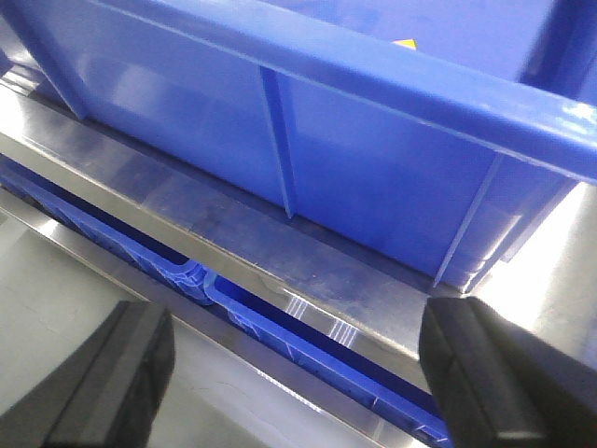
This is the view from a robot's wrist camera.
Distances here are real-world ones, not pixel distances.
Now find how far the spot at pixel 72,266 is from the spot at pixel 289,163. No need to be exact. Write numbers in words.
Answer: forty-eight inches
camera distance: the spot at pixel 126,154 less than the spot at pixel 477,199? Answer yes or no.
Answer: no
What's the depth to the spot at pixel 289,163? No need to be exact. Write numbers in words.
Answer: ten inches
